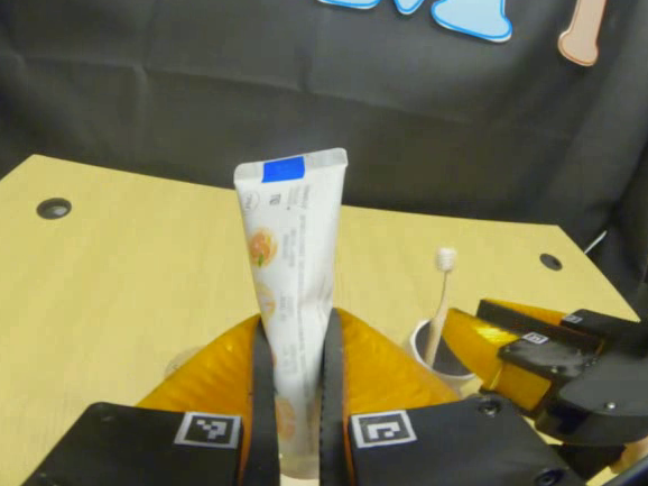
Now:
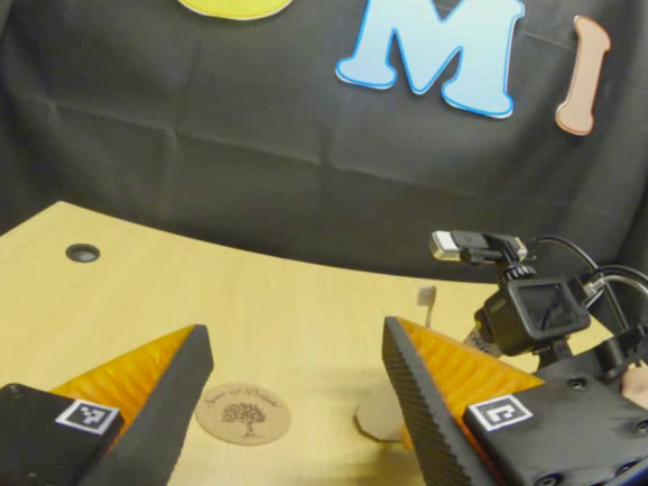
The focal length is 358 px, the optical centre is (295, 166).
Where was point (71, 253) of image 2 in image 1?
[43, 209]
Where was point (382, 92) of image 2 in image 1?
[365, 12]
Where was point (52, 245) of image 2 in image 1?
[25, 204]
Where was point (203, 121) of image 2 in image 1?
[173, 56]
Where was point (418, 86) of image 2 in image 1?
[405, 6]
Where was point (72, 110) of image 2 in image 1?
[39, 61]
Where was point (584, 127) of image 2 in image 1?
[589, 58]
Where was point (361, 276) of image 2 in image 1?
[349, 212]
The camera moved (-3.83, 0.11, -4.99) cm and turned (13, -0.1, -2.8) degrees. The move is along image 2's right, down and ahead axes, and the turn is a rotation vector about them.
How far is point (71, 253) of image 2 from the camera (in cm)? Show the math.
Same point in image 1: (43, 209)
Lens distortion: too large to triangulate
Depth: about 51.8 cm
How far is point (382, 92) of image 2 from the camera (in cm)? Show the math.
Same point in image 1: (365, 12)
Lens distortion: too large to triangulate
Depth: about 75.0 cm
